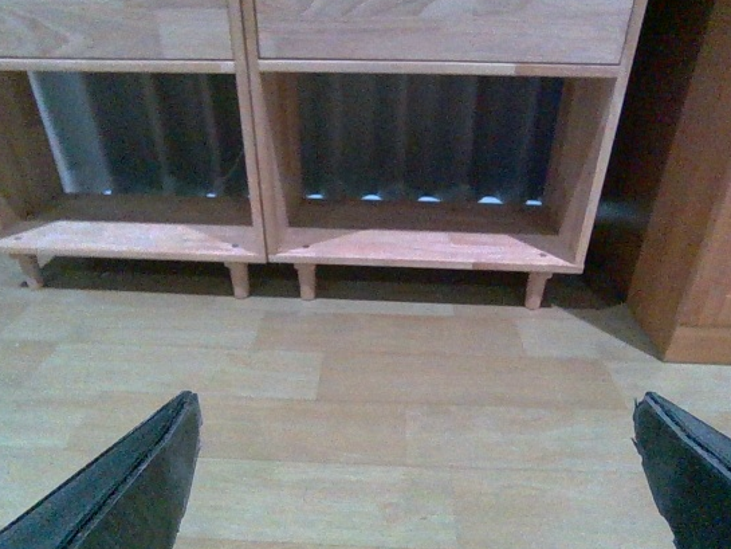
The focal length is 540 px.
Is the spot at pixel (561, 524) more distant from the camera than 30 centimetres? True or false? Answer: true
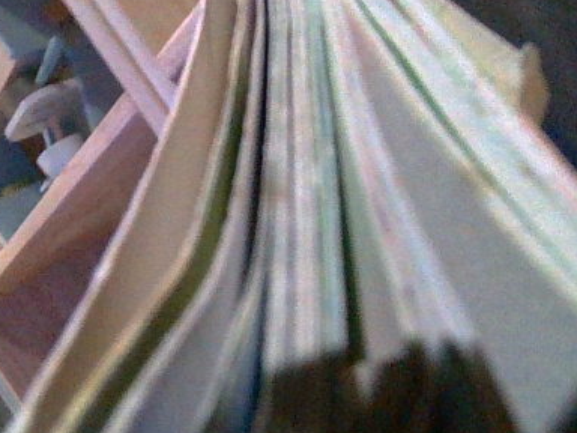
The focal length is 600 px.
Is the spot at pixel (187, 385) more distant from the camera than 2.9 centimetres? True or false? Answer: true
